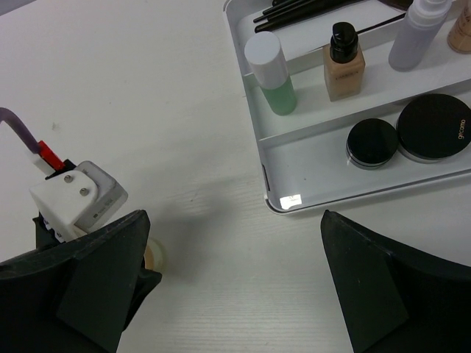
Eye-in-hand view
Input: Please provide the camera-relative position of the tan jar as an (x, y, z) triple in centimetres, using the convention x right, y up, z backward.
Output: (-9.7, -9.8, -36.1)
